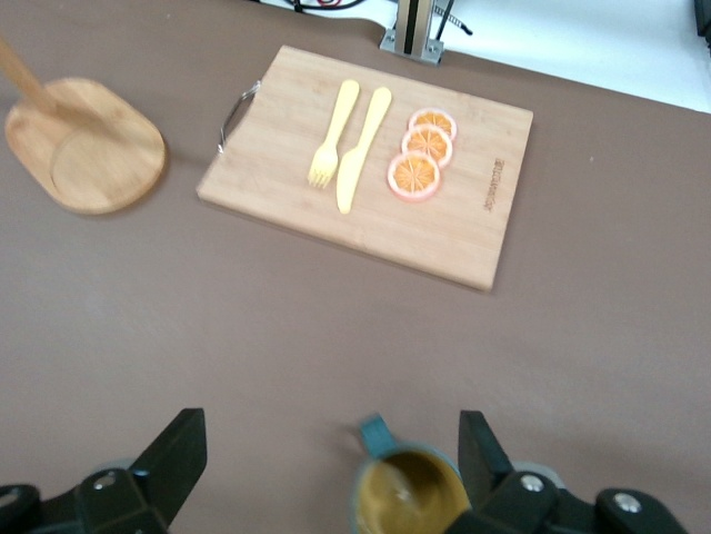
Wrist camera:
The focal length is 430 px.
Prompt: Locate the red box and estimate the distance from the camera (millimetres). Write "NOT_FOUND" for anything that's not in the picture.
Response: NOT_FOUND

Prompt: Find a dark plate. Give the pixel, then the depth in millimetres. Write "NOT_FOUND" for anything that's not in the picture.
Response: NOT_FOUND

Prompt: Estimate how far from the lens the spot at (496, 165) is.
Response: Maybe 484 millimetres.

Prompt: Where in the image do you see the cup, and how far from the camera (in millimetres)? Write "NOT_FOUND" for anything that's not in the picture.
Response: (410, 494), 338 millimetres

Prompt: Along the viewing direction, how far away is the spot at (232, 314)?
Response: Looks like 430 millimetres.

